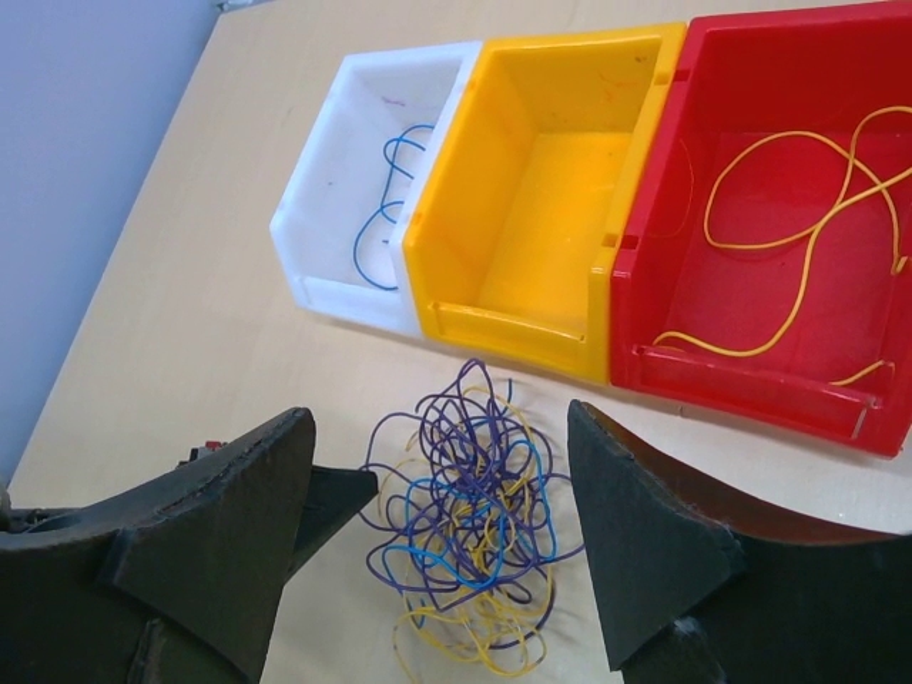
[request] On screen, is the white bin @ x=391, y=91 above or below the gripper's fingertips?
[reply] In the shot, the white bin @ x=391, y=91 is above the gripper's fingertips.
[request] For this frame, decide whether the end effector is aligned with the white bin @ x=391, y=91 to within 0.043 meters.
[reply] No
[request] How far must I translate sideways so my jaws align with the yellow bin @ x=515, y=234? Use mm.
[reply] The sideways correction needed to align the end effector with the yellow bin @ x=515, y=234 is 44 millimeters right.
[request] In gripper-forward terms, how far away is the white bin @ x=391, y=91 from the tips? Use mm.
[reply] The axial distance from the jaws to the white bin @ x=391, y=91 is 320 millimeters.
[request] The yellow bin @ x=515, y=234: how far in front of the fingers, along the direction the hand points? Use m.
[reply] Along the gripper's pointing direction, the yellow bin @ x=515, y=234 lies ahead of the fingertips by 0.217 meters.
